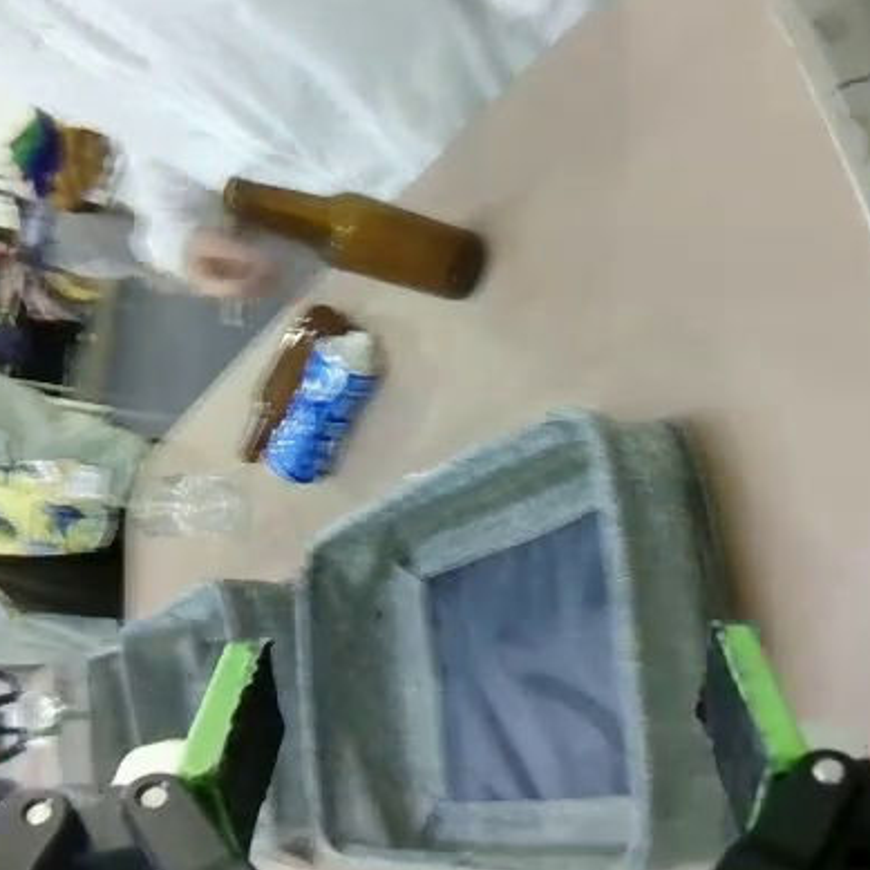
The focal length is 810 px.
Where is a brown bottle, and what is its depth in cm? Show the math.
Pixel: (363, 235)
Endpoints: (342, 270), (363, 197)
Size in the image = sqrt((363 - 342)**2 + (270 - 197)**2) = 76 px
Physical size ~ 5.1 cm
Depth = focal length * physical size / size in the image = 810 * 5.1 / 76 = 54.4 cm
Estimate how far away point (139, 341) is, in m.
4.59
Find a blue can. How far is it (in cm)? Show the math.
Pixel: (336, 383)
Endpoints: (288, 480), (361, 334)
Size in the image = sqrt((361 - 288)**2 + (480 - 334)**2) = 163 px
Physical size ~ 14.3 cm
Depth = focal length * physical size / size in the image = 810 * 14.3 / 163 = 71.1 cm
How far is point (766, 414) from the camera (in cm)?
37.4
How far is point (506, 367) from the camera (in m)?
0.54
